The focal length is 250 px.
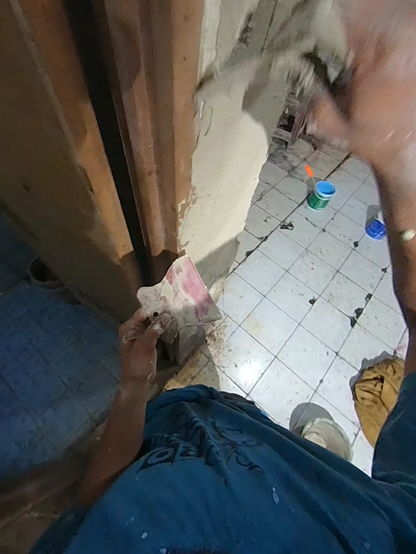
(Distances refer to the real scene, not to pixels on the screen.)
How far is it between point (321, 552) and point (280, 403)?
1.423 metres

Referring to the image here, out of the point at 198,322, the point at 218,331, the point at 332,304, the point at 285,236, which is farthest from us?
the point at 285,236

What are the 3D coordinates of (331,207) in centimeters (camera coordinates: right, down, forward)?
(112.6, -63.6, 225.0)

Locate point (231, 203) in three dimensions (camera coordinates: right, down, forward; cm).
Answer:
(4.2, -13.4, 44.6)

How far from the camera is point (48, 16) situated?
0.675 ft

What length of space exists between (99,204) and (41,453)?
1.470 metres

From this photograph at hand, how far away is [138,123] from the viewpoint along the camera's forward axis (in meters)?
0.250

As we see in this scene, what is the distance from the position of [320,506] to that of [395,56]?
331 mm

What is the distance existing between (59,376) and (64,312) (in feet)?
1.199

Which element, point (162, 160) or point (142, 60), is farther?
point (162, 160)

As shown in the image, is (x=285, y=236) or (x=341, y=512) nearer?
(x=341, y=512)

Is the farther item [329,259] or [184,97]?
[329,259]

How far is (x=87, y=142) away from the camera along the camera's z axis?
296mm

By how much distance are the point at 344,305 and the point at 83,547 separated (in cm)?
192.5

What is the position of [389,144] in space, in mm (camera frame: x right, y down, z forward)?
(143, -105, 194)

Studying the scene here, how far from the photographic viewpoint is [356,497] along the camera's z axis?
0.209 m

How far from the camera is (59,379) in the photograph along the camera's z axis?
4.607ft

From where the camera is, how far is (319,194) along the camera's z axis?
212.5 centimetres

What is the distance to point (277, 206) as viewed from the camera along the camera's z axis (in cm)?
229.1

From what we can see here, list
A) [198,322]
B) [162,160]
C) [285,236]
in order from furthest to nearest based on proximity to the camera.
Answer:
[285,236] → [198,322] → [162,160]

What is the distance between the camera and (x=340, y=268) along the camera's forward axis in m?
1.933

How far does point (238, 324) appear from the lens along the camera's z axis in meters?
1.647

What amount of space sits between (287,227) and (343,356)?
1108 mm
